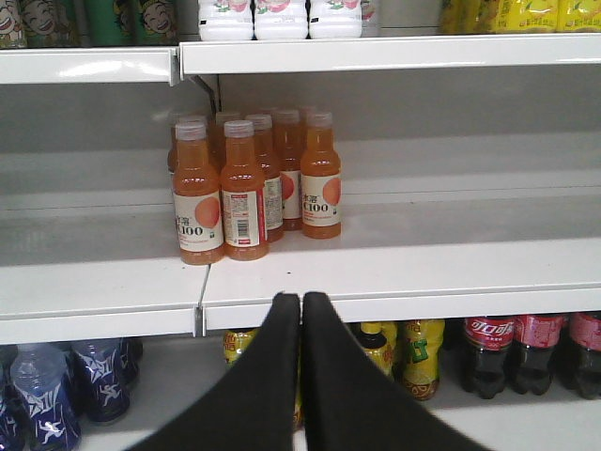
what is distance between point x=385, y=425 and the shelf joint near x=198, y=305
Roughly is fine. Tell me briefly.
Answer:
It's about 531mm.
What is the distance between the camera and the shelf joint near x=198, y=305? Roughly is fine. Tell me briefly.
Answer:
The camera is 570mm from the shelf joint near x=198, y=305.
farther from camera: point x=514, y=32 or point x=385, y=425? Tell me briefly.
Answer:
Probably point x=514, y=32.
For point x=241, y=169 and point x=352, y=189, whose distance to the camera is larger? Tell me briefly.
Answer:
Point x=352, y=189 is further away.
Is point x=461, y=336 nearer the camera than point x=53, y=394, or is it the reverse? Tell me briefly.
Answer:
Going with point x=53, y=394.
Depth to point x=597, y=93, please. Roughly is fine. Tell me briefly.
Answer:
Its depth is about 855mm.
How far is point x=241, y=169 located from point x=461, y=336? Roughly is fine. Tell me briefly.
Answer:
522mm
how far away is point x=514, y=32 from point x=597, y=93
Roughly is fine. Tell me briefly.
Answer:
Approximately 403mm.
